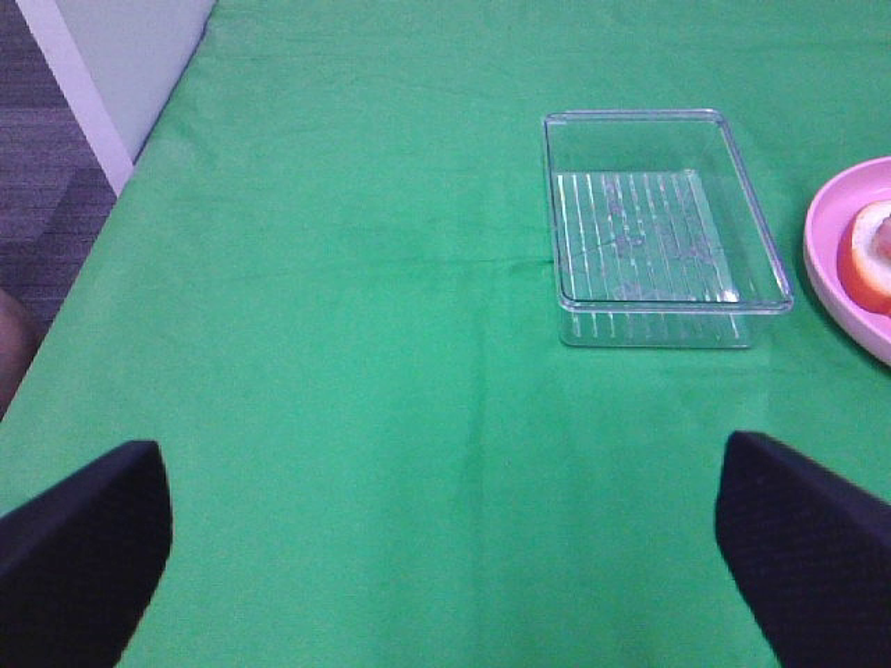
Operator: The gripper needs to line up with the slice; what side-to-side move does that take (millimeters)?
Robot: 282 millimeters right
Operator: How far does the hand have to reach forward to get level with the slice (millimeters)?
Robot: Approximately 333 millimeters
